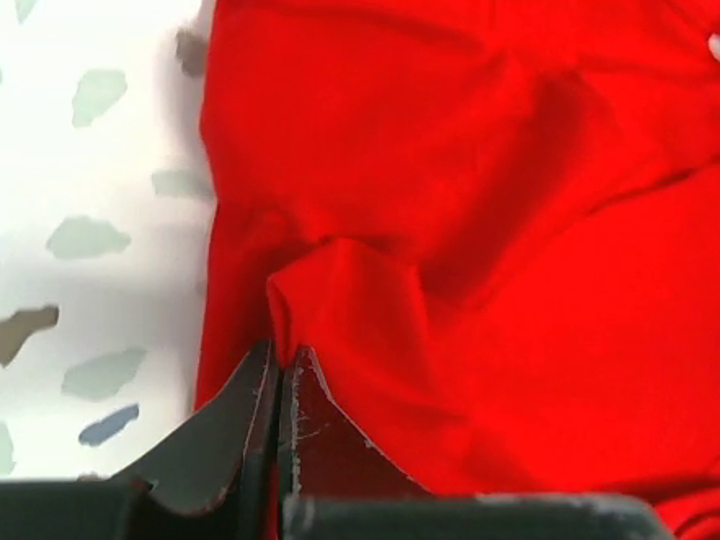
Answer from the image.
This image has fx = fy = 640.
Question: So how far away from us is the red cloth located at column 472, row 181 in this picture in cm? A rough figure will do. Number only.
Answer: 16

Question: So how far away from us is the surface at column 173, row 126 in this picture in cm? A rough figure will do. Number only.
Answer: 14

Question: So how far away from us is the surface at column 600, row 271 in this picture in cm? A rough figure will do. Number only.
Answer: 19

Question: So how far away from us is the surface at column 41, row 229 in this picture in cm? A rough figure will do. Number only.
Answer: 13

Question: So how far away from us is the surface at column 508, row 15 in this picture in cm? A rough figure will do. Number only.
Answer: 15

Question: So how far away from us is the surface at column 33, row 36 in this picture in cm? A rough figure will do. Number only.
Answer: 12

Question: How much distance separates the camera from the surface at column 131, row 392 in cm? A rough figure will do. Number only.
Answer: 16

Question: Estimate the distance between the camera and the surface at column 585, row 49. Report lengths in cm. A rough figure will do. Number only.
Answer: 16

